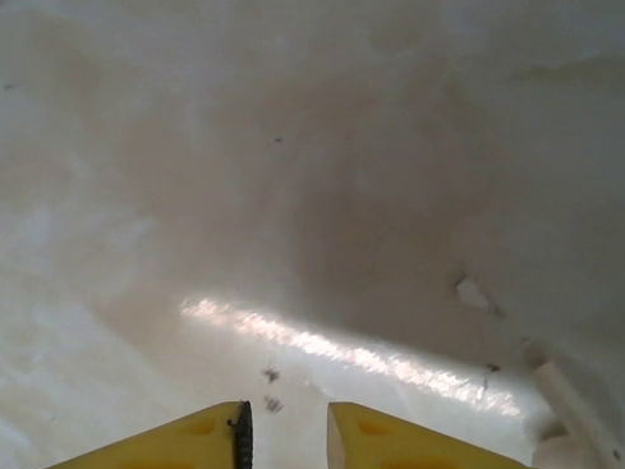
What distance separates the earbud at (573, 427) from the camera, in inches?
4.2 inches
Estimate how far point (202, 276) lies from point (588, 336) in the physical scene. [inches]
3.3 inches
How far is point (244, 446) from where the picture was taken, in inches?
3.4 inches
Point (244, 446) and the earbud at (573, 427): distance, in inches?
2.8 inches
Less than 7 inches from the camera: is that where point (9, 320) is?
yes
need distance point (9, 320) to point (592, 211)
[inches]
5.8 inches
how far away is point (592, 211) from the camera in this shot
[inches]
3.8 inches
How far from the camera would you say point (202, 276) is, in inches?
4.7 inches
